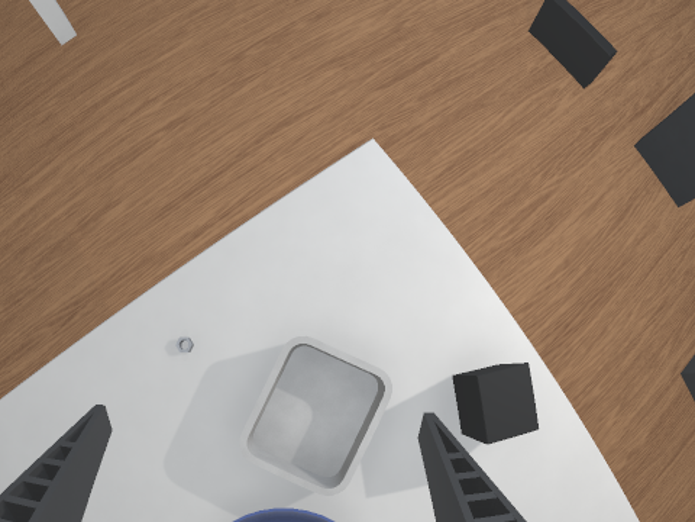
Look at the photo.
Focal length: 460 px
**Question:** whats the distance gripper tips -> the box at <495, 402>
**Answer:** 313 millimeters

**Question:** Is 150 millimeters more than the distance from the fingertips to the nut?
**Answer:** No

**Question:** Going 400 millimeters along the direction the fingers point: short of the spot at <259, 424> still?
**Answer:** No

